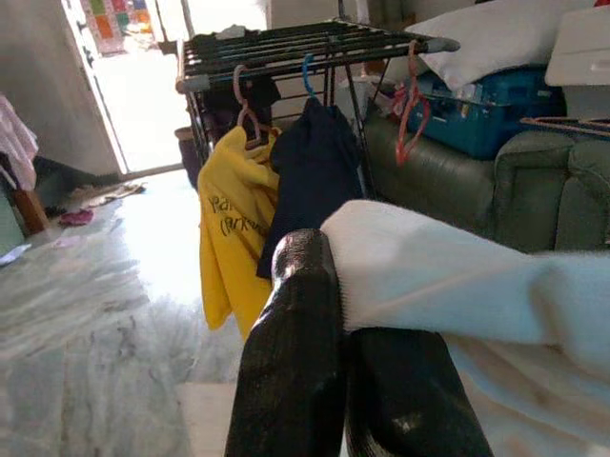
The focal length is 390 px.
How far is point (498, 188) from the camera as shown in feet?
3.605

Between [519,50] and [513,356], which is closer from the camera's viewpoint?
[513,356]

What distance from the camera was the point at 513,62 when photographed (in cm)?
103.0

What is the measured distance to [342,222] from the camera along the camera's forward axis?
0.091m

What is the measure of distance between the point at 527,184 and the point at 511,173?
53 mm

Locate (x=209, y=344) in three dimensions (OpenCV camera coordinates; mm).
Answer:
(-293, 345, 1141)

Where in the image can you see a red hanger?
(410,114)

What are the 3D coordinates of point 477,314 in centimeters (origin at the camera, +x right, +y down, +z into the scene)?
(2.8, 1.4, 6.4)

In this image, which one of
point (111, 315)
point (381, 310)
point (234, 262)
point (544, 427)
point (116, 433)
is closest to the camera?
point (381, 310)

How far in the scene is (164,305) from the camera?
4.338 feet

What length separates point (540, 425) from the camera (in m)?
0.084

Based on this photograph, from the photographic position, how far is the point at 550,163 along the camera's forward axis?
37.46 inches

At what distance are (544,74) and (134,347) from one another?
139.7 cm

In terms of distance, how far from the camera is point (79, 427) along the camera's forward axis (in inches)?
37.30

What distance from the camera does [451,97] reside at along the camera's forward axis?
1194 mm

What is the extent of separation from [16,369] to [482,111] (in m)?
1.548

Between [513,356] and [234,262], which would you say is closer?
[513,356]

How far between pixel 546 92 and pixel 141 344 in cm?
137.2
